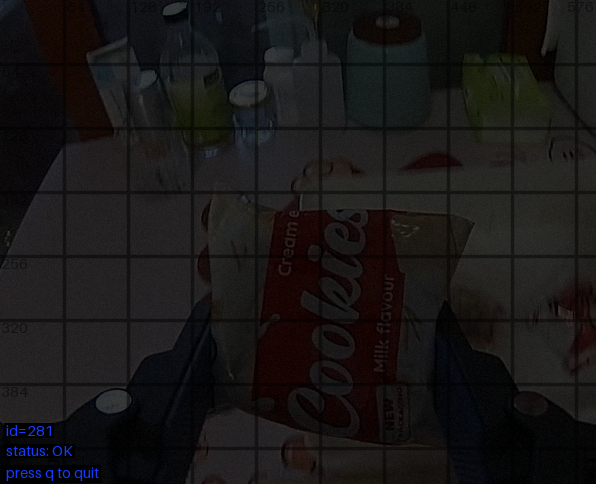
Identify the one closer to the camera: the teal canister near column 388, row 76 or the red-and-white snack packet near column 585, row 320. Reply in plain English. Looks like the red-and-white snack packet.
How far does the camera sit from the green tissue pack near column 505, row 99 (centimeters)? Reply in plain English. Estimated at 50.7 cm.
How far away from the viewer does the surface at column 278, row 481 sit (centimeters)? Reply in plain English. Approximately 31.0 cm.
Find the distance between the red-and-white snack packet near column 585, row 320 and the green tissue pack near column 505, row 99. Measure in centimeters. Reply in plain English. About 29.6 cm.
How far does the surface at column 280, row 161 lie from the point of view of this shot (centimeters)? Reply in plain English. Approximately 58.0 cm.
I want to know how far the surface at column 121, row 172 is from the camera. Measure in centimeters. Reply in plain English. 60.8 cm.
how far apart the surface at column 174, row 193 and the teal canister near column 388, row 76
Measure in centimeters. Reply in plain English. Best guess: 29.8 cm.
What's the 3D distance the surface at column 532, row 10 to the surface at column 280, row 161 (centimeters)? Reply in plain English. 43.7 cm
